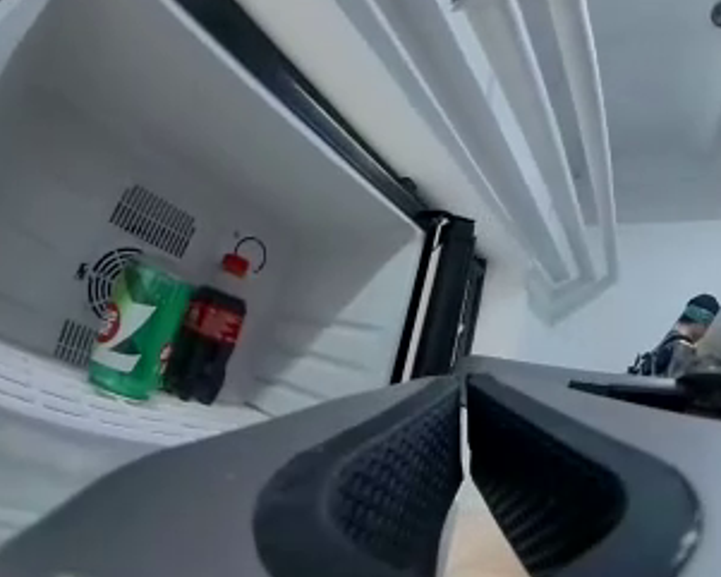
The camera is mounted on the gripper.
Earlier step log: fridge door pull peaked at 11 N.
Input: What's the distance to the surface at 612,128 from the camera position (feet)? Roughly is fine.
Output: 8 feet.
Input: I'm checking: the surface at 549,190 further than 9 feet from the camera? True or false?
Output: False.
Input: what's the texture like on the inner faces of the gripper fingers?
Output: They have a dark, bumpy grid-like texture.
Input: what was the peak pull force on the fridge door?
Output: The door pull peaked at 11 N.
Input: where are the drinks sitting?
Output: On a shelf inside an open fridge
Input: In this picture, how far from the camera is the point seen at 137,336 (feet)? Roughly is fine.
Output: 1 foot.
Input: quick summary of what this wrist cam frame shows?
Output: A gripper with dark pads is in front of an open fridge holding two drinks, with part of a person visible at the right.
